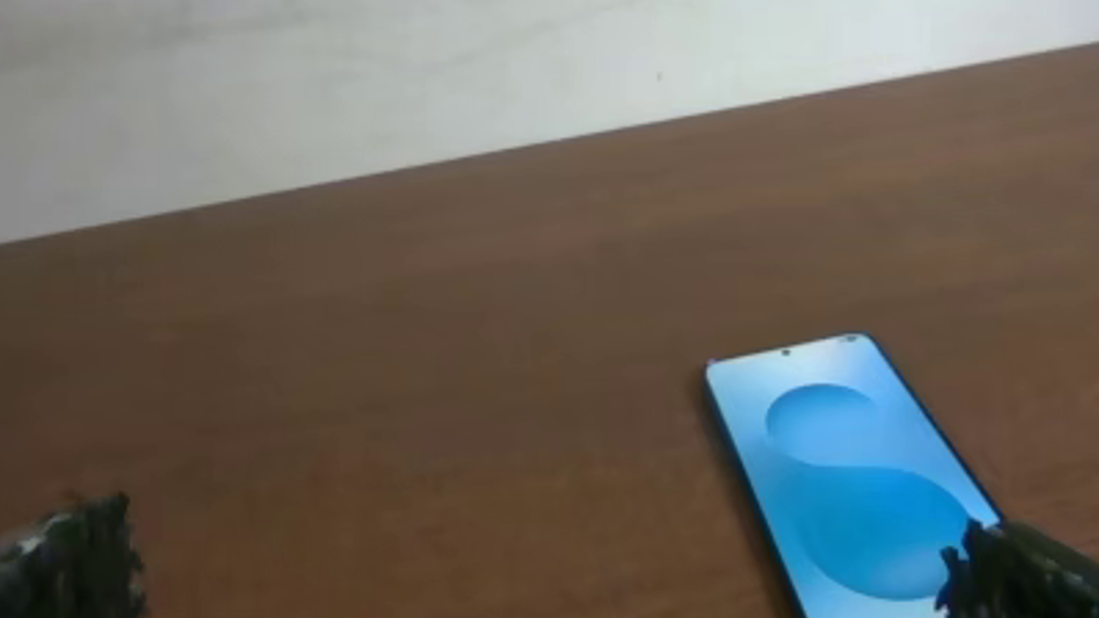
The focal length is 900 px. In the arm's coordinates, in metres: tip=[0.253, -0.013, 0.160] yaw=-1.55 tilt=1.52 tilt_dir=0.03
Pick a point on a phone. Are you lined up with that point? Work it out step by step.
Phone: at (871, 495)
Going straight down, the gripper lands: below the image
Error right in the image ≈ 0.082 m
Error up in the image ≈ 0.162 m
Image right, in the arm's axes = (cos(yaw), sin(yaw)) = (cos(-1.55), sin(-1.55)) = (0.021, -1.000)
Image up, in the arm's axes = (-sin(yaw), cos(yaw)) = (1.000, 0.021)
Move = error right × image right + error up × image up = 0.082 × (0.021, -1.000) + 0.162 × (1.000, 0.021) = (0.164, -0.079) m
New position = tip + move = (0.253, -0.013) + (0.164, -0.079) = (0.417, -0.092) m
Distance to move = √(0.164² + (-0.079)²) = 0.182 m
Lined up (within 0.02 m)? 0.182 ≥ 0.02, so no
